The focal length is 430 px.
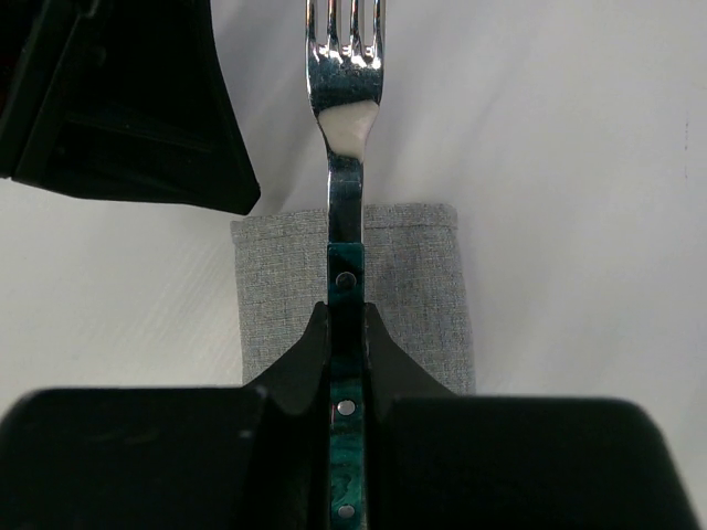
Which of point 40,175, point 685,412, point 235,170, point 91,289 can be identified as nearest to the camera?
point 40,175

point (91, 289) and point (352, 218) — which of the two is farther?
point (91, 289)

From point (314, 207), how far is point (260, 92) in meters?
0.066

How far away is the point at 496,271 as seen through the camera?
0.629 feet

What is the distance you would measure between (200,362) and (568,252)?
0.172 metres

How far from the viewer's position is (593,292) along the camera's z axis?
18.7 centimetres

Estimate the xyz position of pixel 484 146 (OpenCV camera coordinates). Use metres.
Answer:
(0.060, -0.055, 0.201)

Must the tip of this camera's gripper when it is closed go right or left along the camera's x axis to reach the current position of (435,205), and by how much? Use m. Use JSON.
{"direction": "right", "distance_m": 0.037}

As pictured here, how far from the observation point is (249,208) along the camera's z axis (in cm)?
17.1

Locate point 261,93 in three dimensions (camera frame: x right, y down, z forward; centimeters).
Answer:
(-4.7, -8.5, 21.4)

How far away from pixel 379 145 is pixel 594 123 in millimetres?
100

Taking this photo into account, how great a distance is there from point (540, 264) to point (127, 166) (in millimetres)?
166

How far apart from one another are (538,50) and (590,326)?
13.2 cm

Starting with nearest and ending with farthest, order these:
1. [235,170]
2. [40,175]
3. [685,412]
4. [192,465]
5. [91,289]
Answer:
[192,465], [40,175], [235,170], [685,412], [91,289]

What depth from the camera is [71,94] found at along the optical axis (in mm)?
104

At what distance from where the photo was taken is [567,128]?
0.199 meters

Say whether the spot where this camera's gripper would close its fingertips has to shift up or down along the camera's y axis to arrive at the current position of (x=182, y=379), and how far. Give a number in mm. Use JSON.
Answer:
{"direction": "down", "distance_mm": 34}

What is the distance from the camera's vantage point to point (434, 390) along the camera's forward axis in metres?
0.079

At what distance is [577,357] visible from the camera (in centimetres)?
18.3

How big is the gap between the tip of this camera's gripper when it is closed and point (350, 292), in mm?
17

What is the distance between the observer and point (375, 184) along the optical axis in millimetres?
202

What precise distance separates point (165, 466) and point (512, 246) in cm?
18.4

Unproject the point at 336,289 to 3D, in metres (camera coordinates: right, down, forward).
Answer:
(-0.006, 0.008, 0.135)

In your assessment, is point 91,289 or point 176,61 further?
point 91,289

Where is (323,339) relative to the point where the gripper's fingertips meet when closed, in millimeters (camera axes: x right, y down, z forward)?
(-5, 1, -38)

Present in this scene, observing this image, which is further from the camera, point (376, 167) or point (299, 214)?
point (376, 167)

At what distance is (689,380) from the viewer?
0.178 metres
